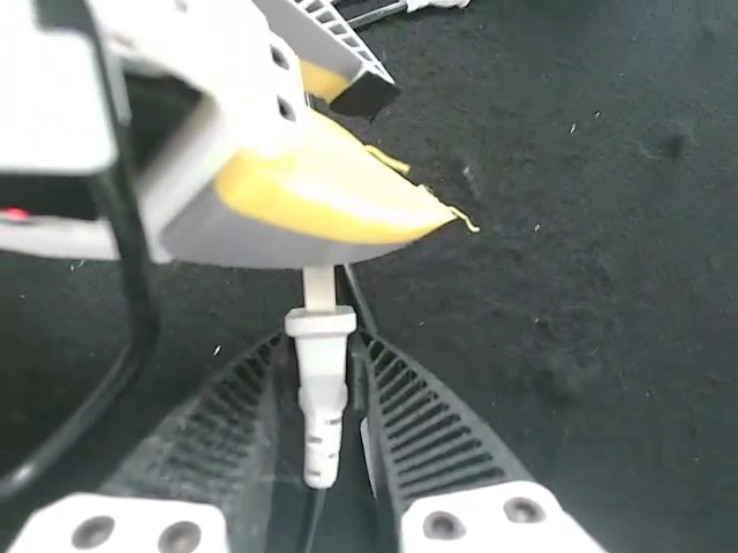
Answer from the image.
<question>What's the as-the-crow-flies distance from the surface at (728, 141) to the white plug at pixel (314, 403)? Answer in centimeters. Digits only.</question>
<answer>29.7</answer>
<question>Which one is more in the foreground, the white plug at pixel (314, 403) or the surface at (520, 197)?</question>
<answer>white plug at pixel (314, 403)</answer>
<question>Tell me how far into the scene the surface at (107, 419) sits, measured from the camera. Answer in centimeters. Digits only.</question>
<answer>17.0</answer>
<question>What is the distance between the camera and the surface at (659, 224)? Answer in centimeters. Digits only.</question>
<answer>25.9</answer>
